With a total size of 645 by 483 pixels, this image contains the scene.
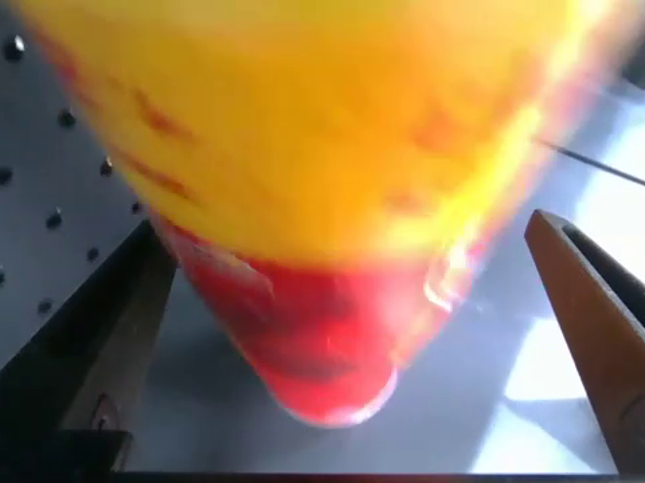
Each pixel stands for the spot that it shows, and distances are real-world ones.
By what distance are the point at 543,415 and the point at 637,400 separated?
126 millimetres

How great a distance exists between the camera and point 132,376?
0.298ft

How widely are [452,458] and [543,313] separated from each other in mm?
83

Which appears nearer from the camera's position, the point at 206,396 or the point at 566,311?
the point at 566,311

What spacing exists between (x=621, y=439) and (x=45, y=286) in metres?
0.186

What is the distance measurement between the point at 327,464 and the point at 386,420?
0.103ft

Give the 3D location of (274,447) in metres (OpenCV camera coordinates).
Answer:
(-0.021, 0.089, 0.188)

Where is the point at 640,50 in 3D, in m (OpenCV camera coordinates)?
(0.203, -0.122, 0.280)

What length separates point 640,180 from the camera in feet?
0.828

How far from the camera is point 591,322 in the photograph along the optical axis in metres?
0.096

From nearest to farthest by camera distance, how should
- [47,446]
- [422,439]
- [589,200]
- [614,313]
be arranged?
[47,446], [614,313], [422,439], [589,200]

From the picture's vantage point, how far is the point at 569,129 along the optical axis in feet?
0.881

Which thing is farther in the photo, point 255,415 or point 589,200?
point 589,200

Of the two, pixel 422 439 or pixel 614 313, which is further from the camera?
pixel 422 439

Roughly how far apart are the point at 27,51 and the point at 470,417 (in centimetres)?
20.9

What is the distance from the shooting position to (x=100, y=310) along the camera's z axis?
3.42 inches

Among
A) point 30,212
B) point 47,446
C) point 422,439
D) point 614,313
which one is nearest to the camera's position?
point 47,446

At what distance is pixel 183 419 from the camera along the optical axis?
194 mm

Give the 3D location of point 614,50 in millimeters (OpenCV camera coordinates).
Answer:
(196, -128, 294)

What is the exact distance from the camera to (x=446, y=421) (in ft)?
0.625

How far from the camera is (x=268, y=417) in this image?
0.633 feet

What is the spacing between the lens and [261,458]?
18.6 centimetres

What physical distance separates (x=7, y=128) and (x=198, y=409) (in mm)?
134
